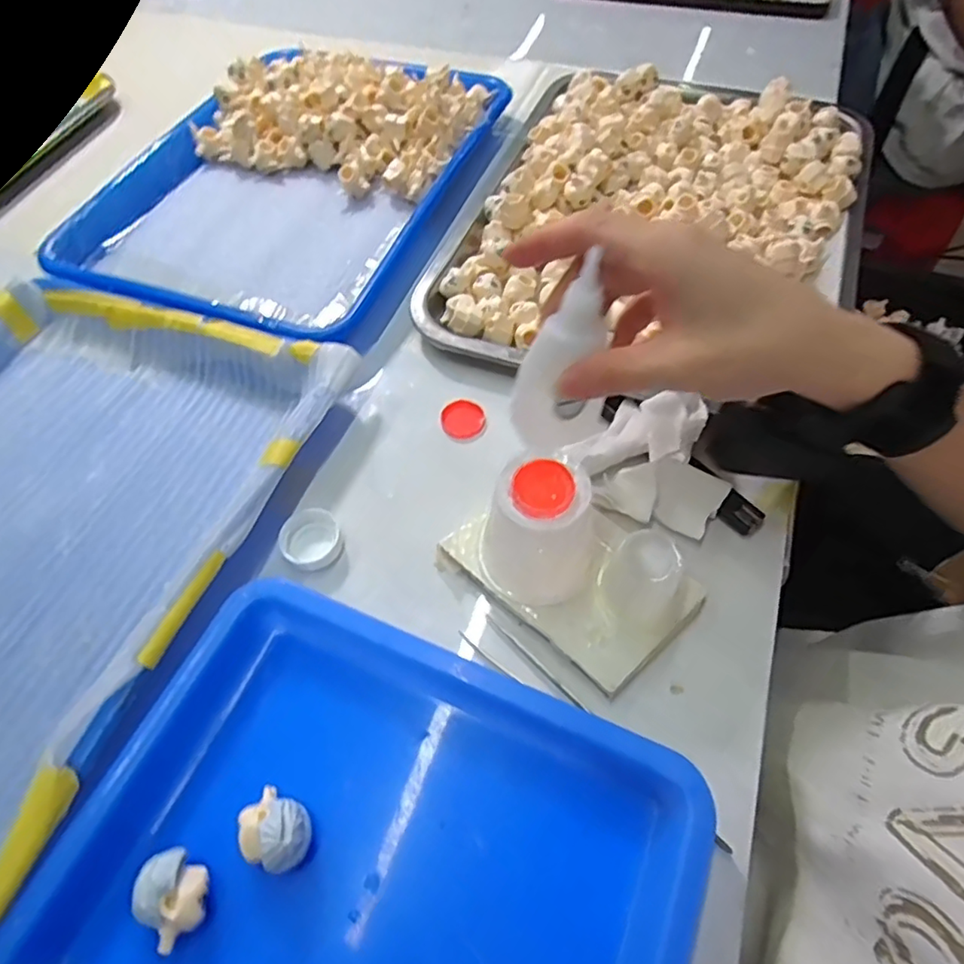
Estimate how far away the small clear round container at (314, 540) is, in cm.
30.2
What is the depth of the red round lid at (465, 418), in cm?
34.3
